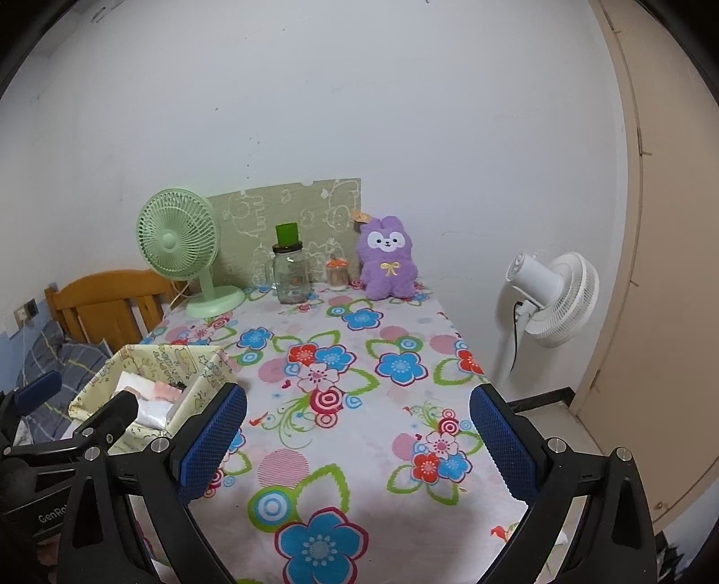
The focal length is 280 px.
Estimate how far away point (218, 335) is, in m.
0.534
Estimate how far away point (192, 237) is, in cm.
49.9
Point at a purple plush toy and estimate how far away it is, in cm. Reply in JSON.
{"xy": [383, 244], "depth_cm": 65.0}
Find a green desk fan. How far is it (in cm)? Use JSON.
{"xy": [178, 230], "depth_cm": 47.8}
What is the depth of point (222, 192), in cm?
66.1
